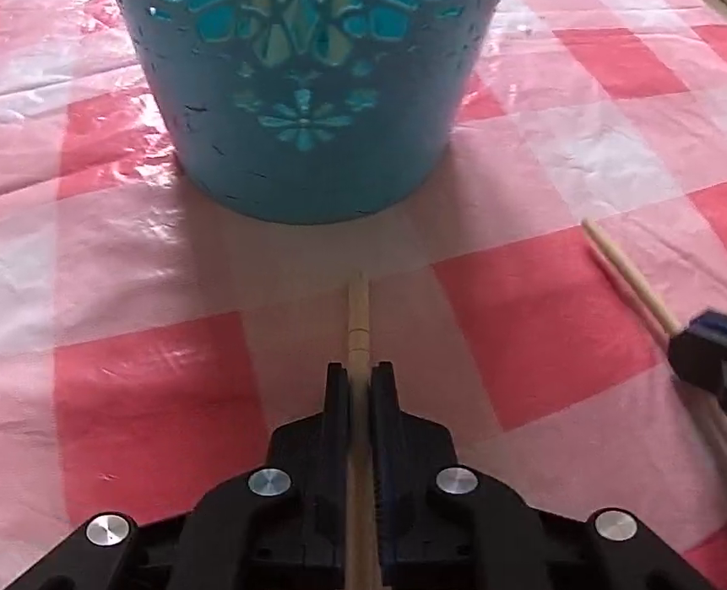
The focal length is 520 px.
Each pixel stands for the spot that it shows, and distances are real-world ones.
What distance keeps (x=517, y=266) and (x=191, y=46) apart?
11.1 cm

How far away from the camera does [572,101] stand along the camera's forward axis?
196mm

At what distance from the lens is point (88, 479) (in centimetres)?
11.3

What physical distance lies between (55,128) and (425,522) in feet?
0.618

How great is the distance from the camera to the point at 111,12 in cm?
21.1

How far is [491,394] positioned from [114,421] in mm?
99

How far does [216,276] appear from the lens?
0.480 feet

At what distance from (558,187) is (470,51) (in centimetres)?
6.9

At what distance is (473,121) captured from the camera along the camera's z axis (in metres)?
0.186

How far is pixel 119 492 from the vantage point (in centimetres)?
11.3

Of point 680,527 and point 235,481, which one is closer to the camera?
point 235,481

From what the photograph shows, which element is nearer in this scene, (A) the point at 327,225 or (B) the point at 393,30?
(B) the point at 393,30

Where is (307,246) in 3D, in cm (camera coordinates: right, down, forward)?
(-1.7, -1.5, 15.4)

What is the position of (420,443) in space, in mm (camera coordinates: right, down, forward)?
(11, 28, 96)

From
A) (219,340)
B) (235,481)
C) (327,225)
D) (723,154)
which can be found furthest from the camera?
(723,154)

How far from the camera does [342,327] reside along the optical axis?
14.1 centimetres

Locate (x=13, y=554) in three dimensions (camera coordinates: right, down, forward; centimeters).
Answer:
(-8.8, 6.9, 9.9)

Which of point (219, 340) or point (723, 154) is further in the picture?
point (723, 154)

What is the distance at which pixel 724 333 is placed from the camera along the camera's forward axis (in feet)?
0.393

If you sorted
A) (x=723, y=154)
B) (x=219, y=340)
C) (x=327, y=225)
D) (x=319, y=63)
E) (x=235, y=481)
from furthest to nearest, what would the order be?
(x=723, y=154)
(x=327, y=225)
(x=219, y=340)
(x=319, y=63)
(x=235, y=481)

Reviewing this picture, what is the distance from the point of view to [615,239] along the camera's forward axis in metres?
0.162

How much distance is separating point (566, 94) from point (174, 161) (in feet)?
0.525
